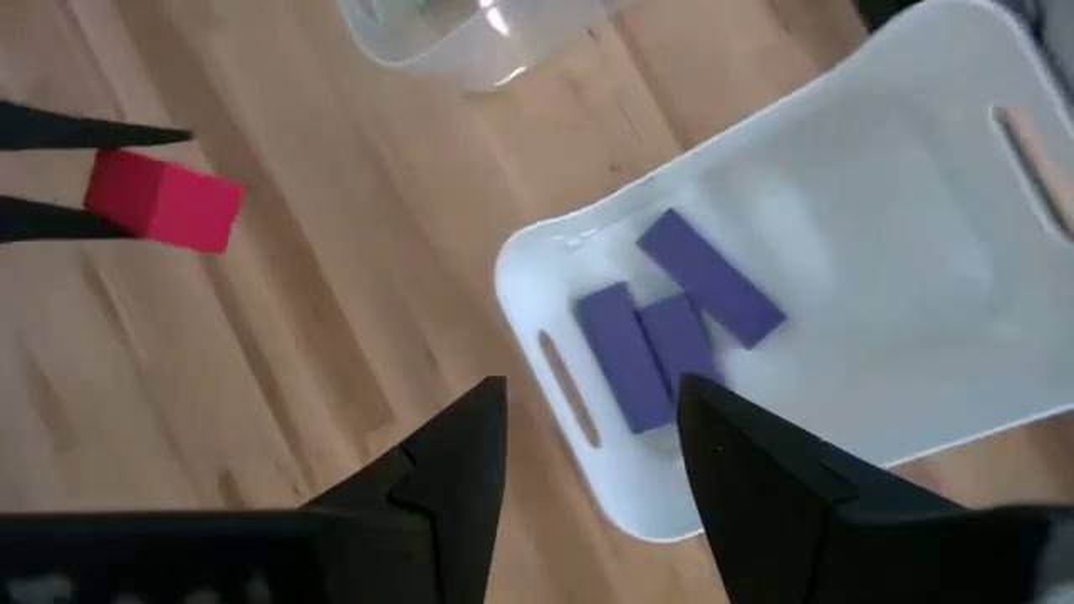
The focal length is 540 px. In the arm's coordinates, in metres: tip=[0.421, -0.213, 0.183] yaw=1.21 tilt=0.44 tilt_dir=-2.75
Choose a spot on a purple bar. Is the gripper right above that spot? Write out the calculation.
Purple bar: at (673, 326)
Going straight down, the gripper lands at: (670, 326)
Offset right in the picture: about 0.002 m
Offset up in the picture: about 0.000 m
Picture right, in the arm's axes = (cos(yaw), sin(yaw)) = (cos(1.21), sin(1.21)) = (0.353, 0.936)
Picture up, in the arm's axes = (-sin(yaw), cos(yaw)) = (-0.936, 0.353)
Move = offset right * picture right + offset up * picture up = 0.002 * (0.353, 0.936) + 0.000 * (-0.936, 0.353) = (0.001, 0.002) m
New position = tip + move = (0.421, -0.213) + (0.001, 0.002) = (0.422, -0.211) m
Length of the move = sqrt(0.001^2 + 0.002^2) = 0.002 m
Lined up (within 0.02 m)? 0.002 < 0.02, so yes
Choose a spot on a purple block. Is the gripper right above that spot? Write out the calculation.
Purple block: at (722, 291)
Going straight down, the gripper lands at: (670, 326)
Offset right in the picture: about 0.024 m
Offset up in the picture: about 0.018 m
Picture right, in the arm's axes = (cos(yaw), sin(yaw)) = (cos(1.21), sin(1.21)) = (0.353, 0.936)
Picture up, in the arm's axes = (-sin(yaw), cos(yaw)) = (-0.936, 0.353)
Move = offset right * picture right + offset up * picture up = 0.024 * (0.353, 0.936) + 0.018 * (-0.936, 0.353) = (-0.008, 0.029) m
New position = tip + move = (0.421, -0.213) + (-0.008, 0.029) = (0.413, -0.184) m
Length of the move = sqrt((-0.008)^2 + 0.029^2) = 0.030 m
Lined up (within 0.02 m)? 0.030 >= 0.02, so no
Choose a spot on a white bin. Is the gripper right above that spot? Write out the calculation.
White bin: at (863, 198)
Going straight down, the gripper lands at: (670, 326)
Offset right in the picture: about 0.086 m
Offset up in the picture: about 0.060 m
Picture right, in the arm's axes = (cos(yaw), sin(yaw)) = (cos(1.21), sin(1.21)) = (0.353, 0.936)
Picture up, in the arm's axes = (-sin(yaw), cos(yaw)) = (-0.936, 0.353)
Move = offset right * picture right + offset up * picture up = 0.086 * (0.353, 0.936) + 0.060 * (-0.936, 0.353) = (-0.026, 0.102) m
New position = tip + move = (0.421, -0.213) + (-0.026, 0.102) = (0.395, -0.111) m
Length of the move = sqrt((-0.026)^2 + 0.102^2) = 0.105 m
Lined up (within 0.02 m)? 0.105 >= 0.02, so no
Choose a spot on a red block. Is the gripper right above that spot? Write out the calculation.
Red block: at (173, 203)
Going straight down, the gripper lands at: (670, 326)
Offset right in the picture: about -0.192 m
Offset up in the picture: about 0.054 m
Picture right, in the arm's axes = (cos(yaw), sin(yaw)) = (cos(1.21), sin(1.21)) = (0.353, 0.936)
Picture up, in the arm's axes = (-sin(yaw), cos(yaw)) = (-0.936, 0.353)
Move = offset right * picture right + offset up * picture up = -0.192 * (0.353, 0.936) + 0.054 * (-0.936, 0.353) = (-0.118, -0.161) m
New position = tip + move = (0.421, -0.213) + (-0.118, -0.161) = (0.303, -0.374) m
Length of the move = sqrt((-0.118)^2 + (-0.161)^2) = 0.200 m
Lined up (within 0.02 m)? 0.200 >= 0.02, so no
